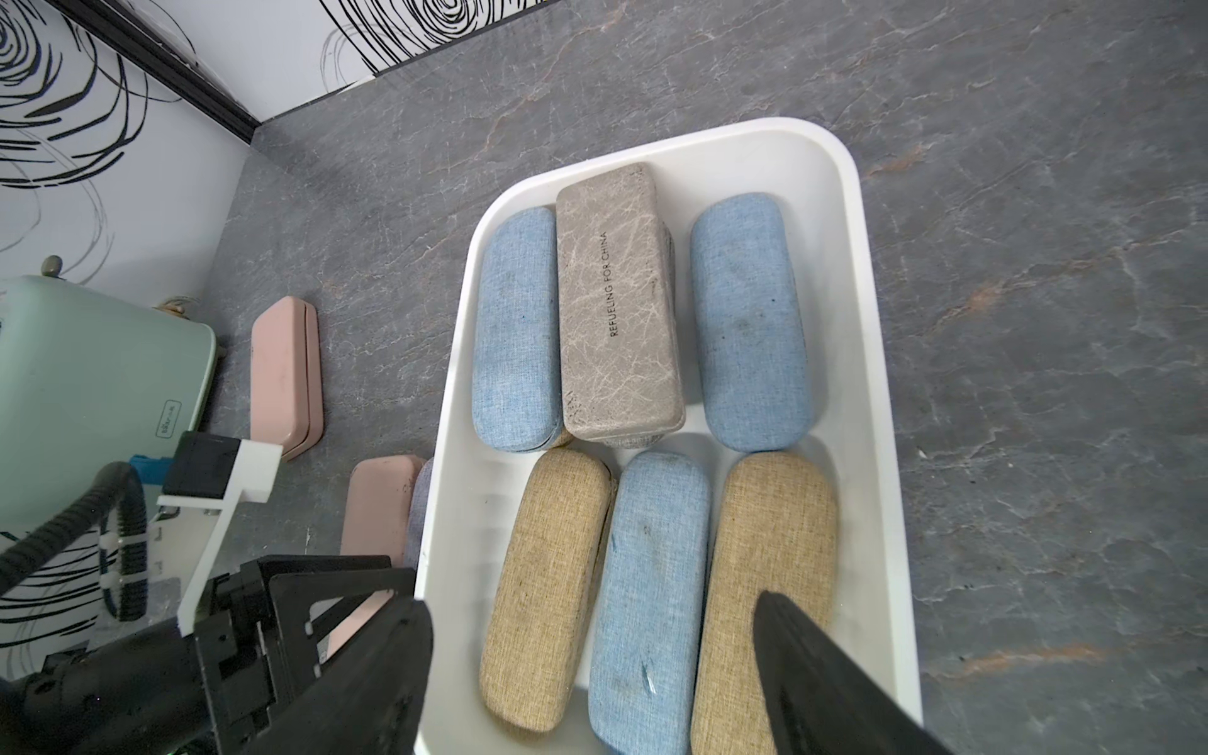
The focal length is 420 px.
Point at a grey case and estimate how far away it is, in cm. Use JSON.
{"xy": [623, 391], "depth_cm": 23.4}
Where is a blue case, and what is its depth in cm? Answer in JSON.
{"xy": [749, 316], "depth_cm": 25.4}
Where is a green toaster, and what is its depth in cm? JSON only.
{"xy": [107, 365], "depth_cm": 42.8}
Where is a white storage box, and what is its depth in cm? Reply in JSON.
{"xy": [777, 155], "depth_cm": 25.1}
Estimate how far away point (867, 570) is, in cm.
19.0
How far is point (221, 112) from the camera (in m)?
0.66
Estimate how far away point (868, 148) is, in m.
0.29
